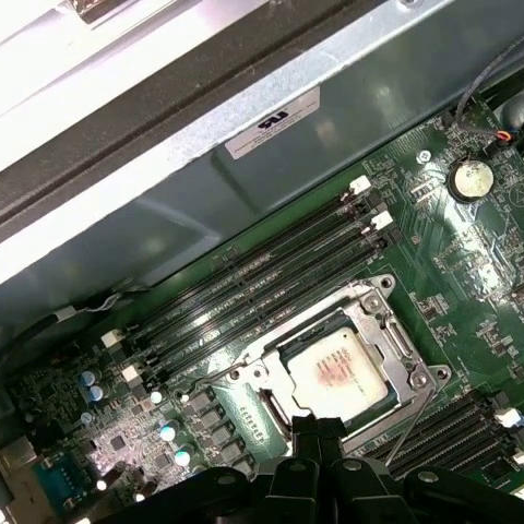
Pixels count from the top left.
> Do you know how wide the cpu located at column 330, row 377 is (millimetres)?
roughly 44 millimetres
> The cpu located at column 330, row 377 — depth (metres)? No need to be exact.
roughly 0.22 metres
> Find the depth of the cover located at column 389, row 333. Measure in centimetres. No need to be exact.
roughly 22 centimetres
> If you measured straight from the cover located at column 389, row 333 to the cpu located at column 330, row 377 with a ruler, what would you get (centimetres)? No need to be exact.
roughly 4 centimetres
